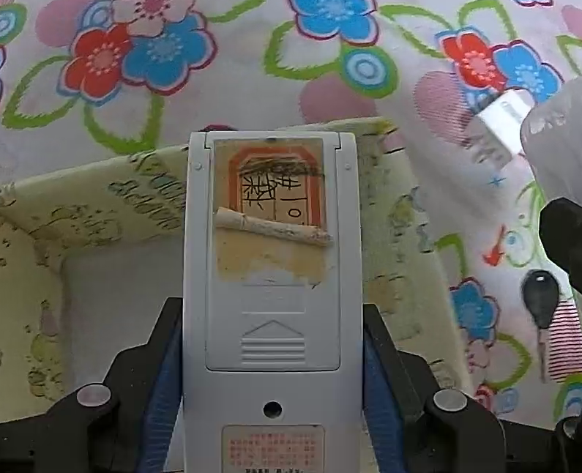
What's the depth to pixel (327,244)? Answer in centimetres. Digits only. 10.9
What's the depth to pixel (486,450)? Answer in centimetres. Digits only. 6.6
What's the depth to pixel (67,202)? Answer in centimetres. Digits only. 18.4
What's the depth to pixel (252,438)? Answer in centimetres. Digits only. 10.1
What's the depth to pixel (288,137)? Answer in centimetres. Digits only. 11.3
